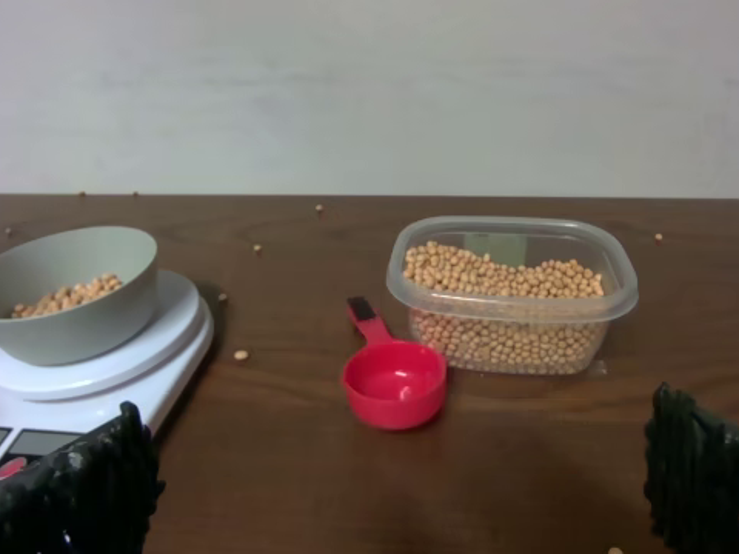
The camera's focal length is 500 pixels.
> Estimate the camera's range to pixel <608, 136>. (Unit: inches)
21.6 in.
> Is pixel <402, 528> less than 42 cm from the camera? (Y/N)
Y.
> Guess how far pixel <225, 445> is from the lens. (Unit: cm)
30.8 cm.
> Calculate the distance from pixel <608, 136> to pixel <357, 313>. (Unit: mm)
371 mm.
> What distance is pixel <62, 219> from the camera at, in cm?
61.9 cm.
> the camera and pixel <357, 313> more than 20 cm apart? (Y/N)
Y.
